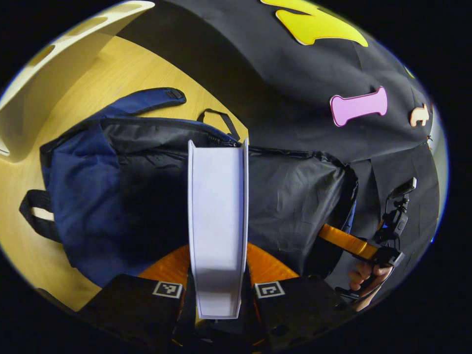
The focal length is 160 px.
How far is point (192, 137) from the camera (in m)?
0.208
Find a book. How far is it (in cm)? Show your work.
Location: (217, 226)
Edge pixels: (188, 229), (248, 229)
Size in the image = 248 - 188 = 60 px
True size ≈ 4.1 cm
Depth = focal length × true size / size in the image = 160 × 4.1 / 60 = 10.9 cm
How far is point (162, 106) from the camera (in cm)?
26.8
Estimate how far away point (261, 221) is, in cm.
17.3
